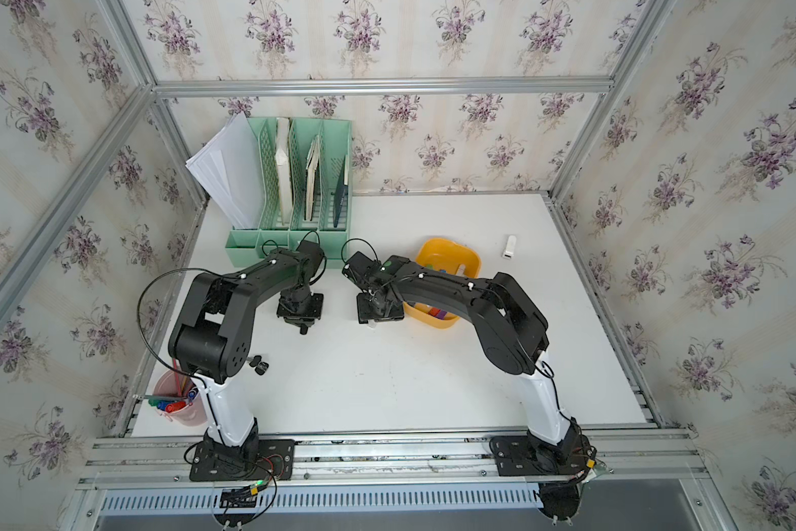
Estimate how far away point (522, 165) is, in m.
1.209
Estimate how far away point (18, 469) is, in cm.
61.1
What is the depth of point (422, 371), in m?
0.868
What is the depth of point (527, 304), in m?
0.562
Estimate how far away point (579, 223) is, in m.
1.173
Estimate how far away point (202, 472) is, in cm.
72.9
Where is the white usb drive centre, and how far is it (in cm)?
(361, 333), 92.4 cm
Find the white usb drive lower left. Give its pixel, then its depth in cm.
(298, 367), 89.8 cm
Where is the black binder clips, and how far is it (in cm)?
(261, 369), 85.7 cm
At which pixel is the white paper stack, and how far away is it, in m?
(231, 167), 0.965 m
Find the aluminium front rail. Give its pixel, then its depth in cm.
(349, 463), 75.2 cm
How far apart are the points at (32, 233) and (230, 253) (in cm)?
43.5
